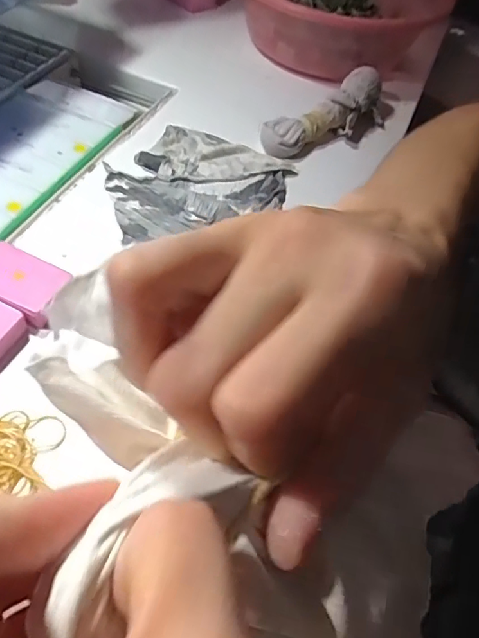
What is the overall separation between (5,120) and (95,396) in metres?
0.451

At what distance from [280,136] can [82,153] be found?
7.55 inches

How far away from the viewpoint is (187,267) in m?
0.114

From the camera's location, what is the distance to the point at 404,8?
23.19 inches

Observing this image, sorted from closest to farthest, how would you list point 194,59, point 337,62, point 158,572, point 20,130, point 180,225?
point 158,572 < point 180,225 < point 20,130 < point 337,62 < point 194,59

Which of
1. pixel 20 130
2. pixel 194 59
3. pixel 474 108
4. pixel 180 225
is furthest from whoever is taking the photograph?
pixel 194 59

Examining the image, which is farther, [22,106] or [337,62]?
[337,62]

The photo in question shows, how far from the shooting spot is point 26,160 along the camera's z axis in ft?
1.471

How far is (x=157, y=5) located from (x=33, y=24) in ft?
0.603

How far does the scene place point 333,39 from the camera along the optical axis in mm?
517

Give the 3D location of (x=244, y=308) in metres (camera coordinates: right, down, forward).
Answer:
(0.001, -0.003, 0.112)

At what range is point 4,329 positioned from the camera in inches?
13.25

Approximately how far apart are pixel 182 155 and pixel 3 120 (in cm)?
17.8

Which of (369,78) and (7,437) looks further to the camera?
(369,78)

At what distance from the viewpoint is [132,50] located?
23.23 inches

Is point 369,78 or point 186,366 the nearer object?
point 186,366

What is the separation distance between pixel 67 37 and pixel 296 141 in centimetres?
32.6

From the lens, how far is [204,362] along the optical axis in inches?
4.32

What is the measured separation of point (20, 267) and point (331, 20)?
37.7 cm

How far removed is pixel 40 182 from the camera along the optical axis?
435 mm

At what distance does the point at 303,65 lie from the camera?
56.9 centimetres

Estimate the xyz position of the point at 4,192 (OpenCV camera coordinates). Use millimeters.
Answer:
(-202, -109, 422)

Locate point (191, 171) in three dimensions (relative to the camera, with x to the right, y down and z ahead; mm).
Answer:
(-46, -141, 476)
